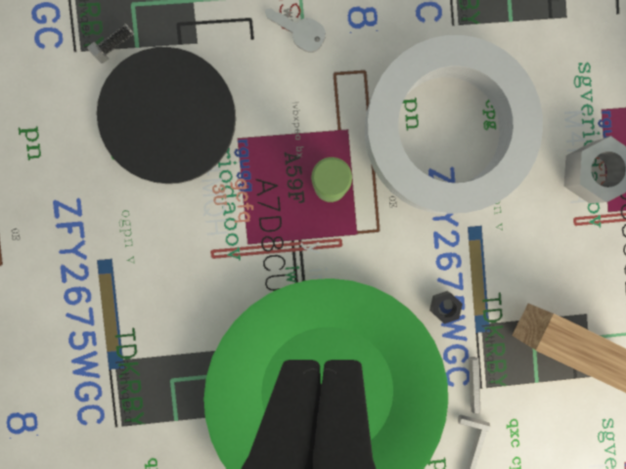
depth diff the nut @ (x=454, y=311) - the cylinder @ (x=332, y=179)	6 centimeters.
the point at (x=178, y=207) observed depth	32 centimeters.
viewer distance to the block @ (x=581, y=349)	28 centimeters.
the coaster @ (x=165, y=115) to the block @ (x=581, y=349) dist	31 centimeters.
depth to the hex key @ (x=478, y=439)	31 centimeters.
